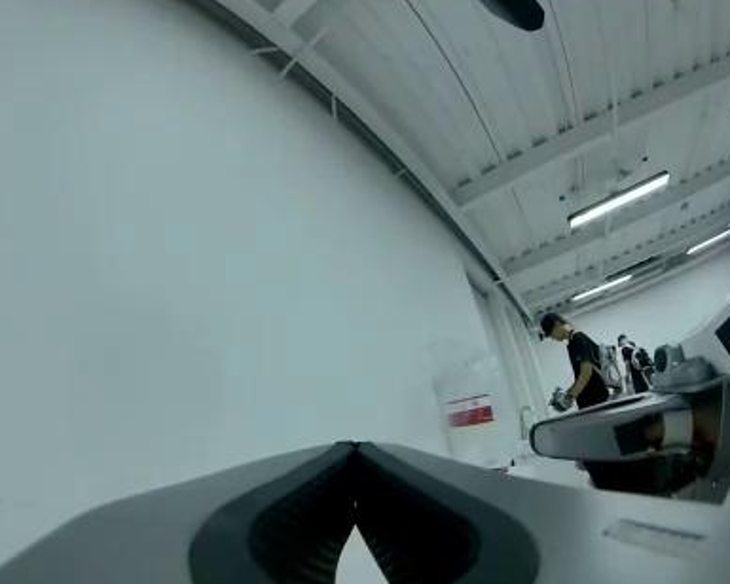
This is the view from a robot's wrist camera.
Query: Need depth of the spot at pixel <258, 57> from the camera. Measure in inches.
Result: around 43.5 in
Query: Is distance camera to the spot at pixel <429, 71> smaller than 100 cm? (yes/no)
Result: no
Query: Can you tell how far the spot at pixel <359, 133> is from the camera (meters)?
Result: around 1.683 m
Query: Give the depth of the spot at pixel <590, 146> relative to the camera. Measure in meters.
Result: around 1.751 m
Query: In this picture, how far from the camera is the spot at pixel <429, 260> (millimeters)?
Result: around 1723 mm
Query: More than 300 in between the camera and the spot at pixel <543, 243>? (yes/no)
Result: no
